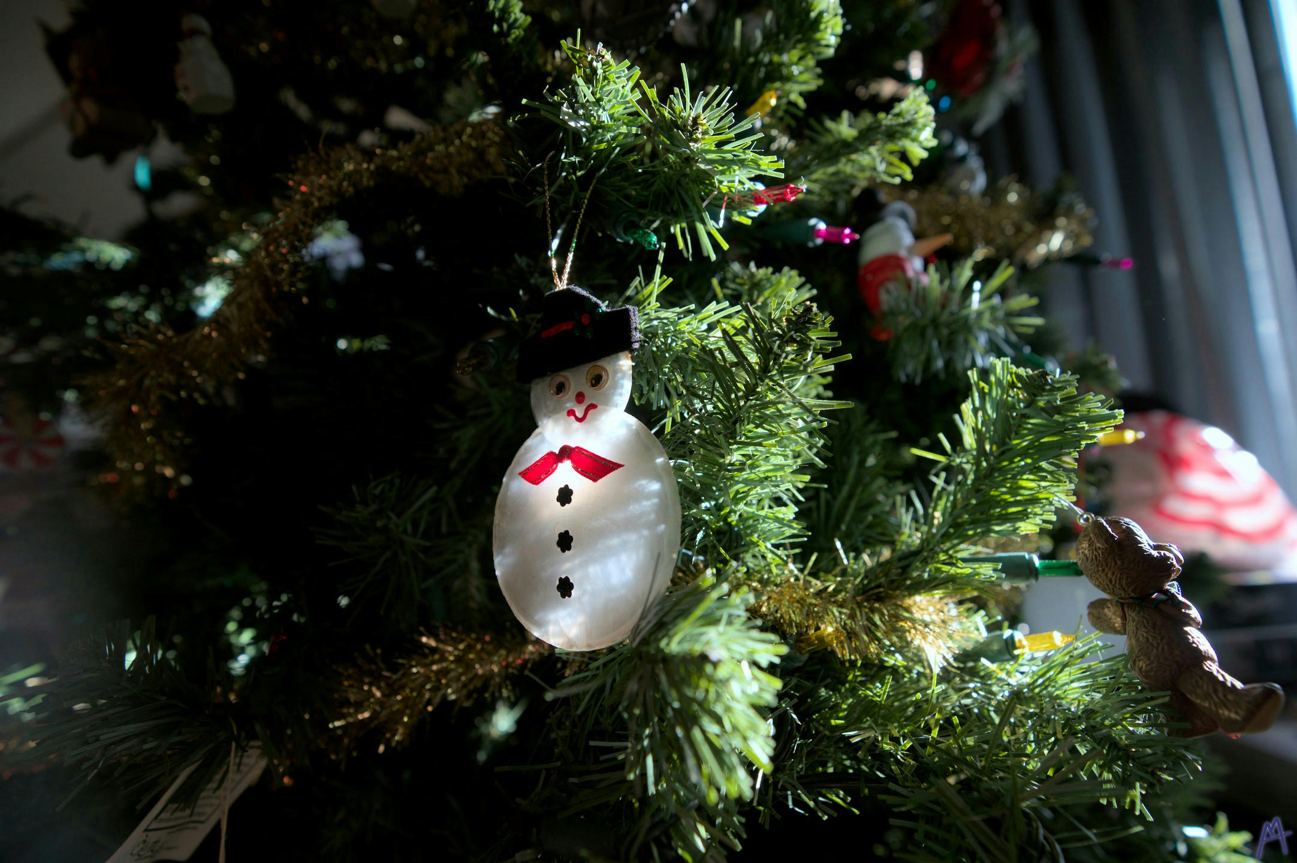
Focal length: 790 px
- What is the distance between the camera and the red bow tie at [575, 459]? A rough figure will do.
- ~9 inches
- Which sits in front relative to the camera, the black top hat at [576, 334] or the point at [841, 496]?
- the black top hat at [576, 334]
- Which is closer to where the photo was taken from, the brown teddy bear at [1165, 631] or the point at [473, 159]?
- the brown teddy bear at [1165, 631]
- Next, the distance between the red bow tie at [575, 459] and the brown teddy bear at [1165, 631]. A rough figure will do.
- ~6 inches
- Distance of the snowman ornament at [585, 484] from the lens? A rough figure will do.
- ~9 inches
- What distance is the point at [738, 394] from the camera at? A rough figure will do.
- ~9 inches
